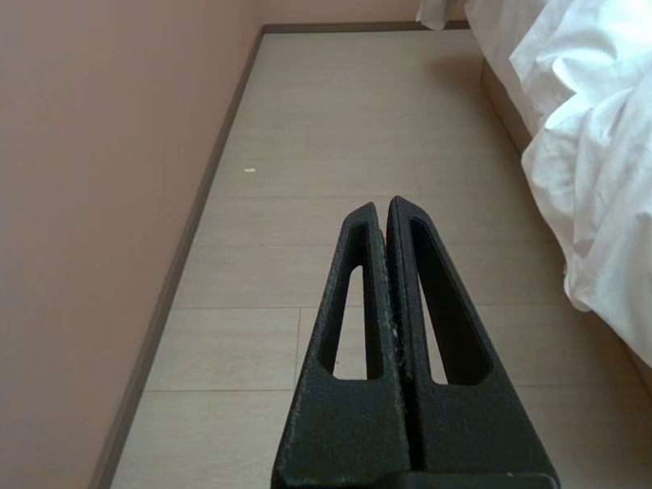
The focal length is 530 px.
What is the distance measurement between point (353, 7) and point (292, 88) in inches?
25.04

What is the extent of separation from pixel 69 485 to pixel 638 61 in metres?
0.869

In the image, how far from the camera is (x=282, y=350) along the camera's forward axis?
39.47 inches

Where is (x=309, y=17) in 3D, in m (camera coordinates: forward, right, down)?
(2.148, -0.067, -0.925)

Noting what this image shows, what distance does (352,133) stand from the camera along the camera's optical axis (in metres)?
1.508

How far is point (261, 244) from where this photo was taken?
1.211 m

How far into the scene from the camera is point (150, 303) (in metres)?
0.961

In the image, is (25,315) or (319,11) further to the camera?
(319,11)

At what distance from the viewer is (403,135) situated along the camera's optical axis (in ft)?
4.913

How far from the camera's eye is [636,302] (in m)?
0.495

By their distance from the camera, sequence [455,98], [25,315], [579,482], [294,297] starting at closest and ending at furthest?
[25,315]
[579,482]
[294,297]
[455,98]

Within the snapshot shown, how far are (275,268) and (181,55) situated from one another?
0.494 metres

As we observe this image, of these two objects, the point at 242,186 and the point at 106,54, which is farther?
the point at 242,186

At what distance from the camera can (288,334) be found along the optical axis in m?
1.026

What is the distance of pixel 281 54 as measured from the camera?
1.898 meters

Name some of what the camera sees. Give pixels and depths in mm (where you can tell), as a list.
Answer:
- bed [498, 101]
- pink wall [19, 187]: 574 mm

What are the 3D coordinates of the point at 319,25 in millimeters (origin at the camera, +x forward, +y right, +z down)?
(2162, -27, -897)

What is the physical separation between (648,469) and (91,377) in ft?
2.769
